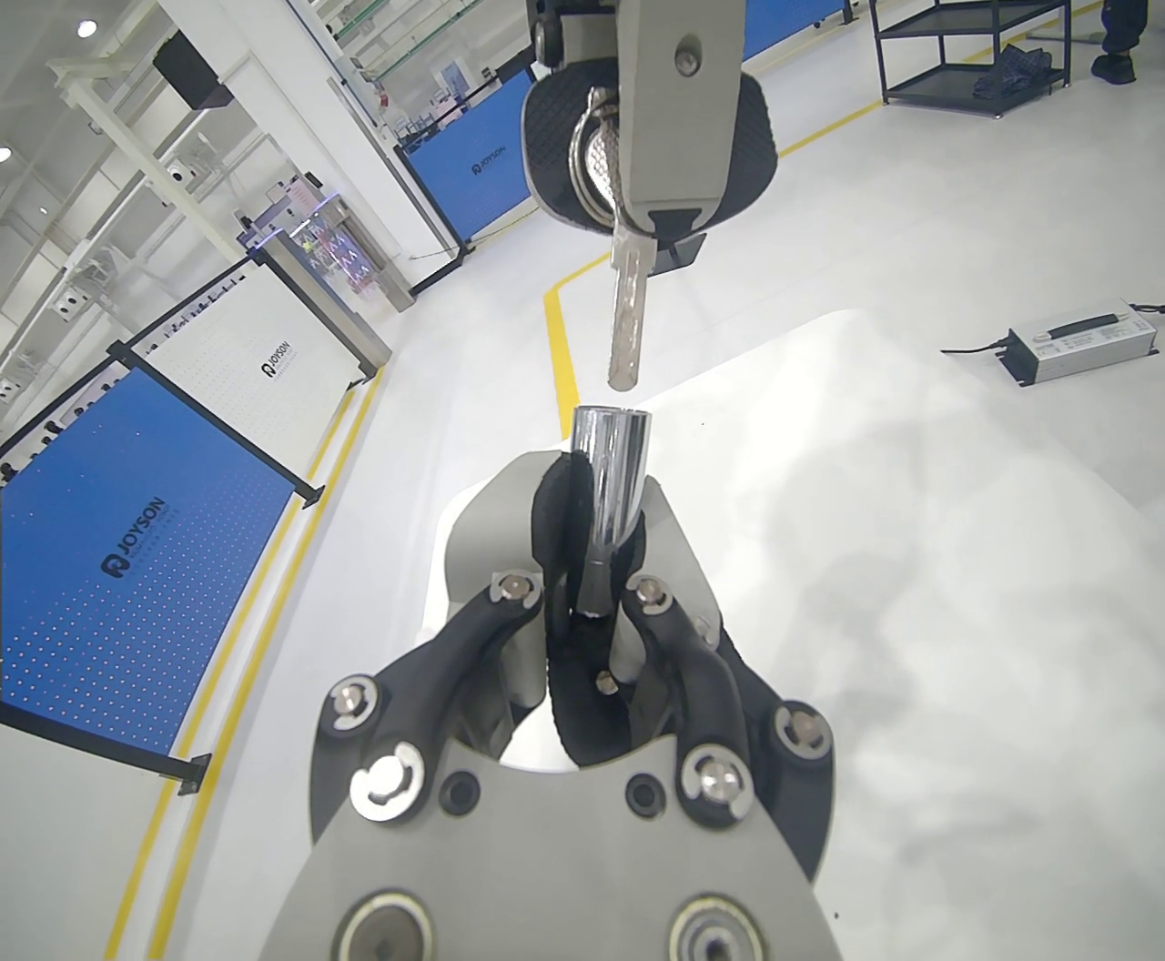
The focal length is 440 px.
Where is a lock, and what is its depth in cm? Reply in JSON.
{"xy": [609, 473], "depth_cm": 10.9}
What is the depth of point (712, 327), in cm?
172.8
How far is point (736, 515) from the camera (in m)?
0.40
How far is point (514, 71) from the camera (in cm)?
385.1
